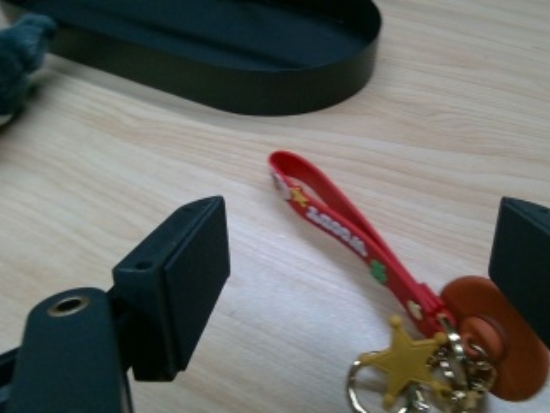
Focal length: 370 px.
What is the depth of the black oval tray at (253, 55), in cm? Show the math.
True size ≈ 20.6 cm
Edges: (67, 57), (373, 57)
Apparent size = 373 − 67 = 306 px
Depth = focal length × true size ÷ apparent size = 370 × 20.6 ÷ 306 = 24.9 cm
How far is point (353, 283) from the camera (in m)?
0.15
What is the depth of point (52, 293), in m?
0.14
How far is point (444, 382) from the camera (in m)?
0.12
